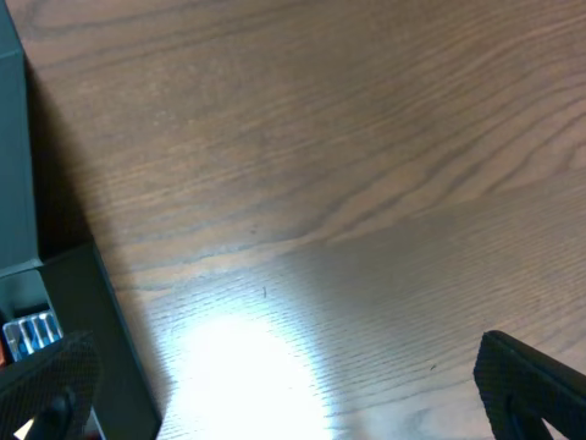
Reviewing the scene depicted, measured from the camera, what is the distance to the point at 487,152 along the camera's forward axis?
34.5 centimetres

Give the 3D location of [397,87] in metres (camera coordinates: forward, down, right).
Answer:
(0.334, -0.111, 0.088)

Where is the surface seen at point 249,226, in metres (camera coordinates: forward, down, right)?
(0.344, 0.006, -0.038)

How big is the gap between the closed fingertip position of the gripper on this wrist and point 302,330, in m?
0.274

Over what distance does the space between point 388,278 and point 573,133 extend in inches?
7.99

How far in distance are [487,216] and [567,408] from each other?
315 mm

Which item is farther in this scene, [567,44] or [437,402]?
[437,402]

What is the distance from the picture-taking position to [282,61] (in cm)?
32.6

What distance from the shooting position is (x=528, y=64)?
33.6 centimetres

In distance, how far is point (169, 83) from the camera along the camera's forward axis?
0.324m

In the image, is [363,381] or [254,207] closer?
[254,207]

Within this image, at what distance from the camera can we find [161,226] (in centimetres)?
34.1

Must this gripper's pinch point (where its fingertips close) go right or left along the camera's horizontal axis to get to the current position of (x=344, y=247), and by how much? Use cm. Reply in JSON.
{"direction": "right", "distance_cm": 4.8}

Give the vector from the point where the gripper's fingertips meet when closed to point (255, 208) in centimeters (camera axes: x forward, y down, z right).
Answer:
(24.7, -4.4, -3.0)

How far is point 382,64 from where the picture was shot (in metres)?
0.330

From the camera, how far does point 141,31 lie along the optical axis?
1.041 ft

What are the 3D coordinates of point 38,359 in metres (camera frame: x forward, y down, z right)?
(0.077, 0.028, -0.051)

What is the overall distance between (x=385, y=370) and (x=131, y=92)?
0.333m

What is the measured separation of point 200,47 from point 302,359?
286 mm

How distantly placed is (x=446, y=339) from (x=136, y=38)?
0.377 m

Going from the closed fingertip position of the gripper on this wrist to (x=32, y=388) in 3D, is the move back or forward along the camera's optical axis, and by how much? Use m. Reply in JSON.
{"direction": "back", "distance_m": 0.023}

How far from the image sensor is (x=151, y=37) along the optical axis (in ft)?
1.044

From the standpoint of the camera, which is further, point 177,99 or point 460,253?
point 460,253

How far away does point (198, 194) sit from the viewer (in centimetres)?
33.8

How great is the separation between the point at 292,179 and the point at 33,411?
0.924ft
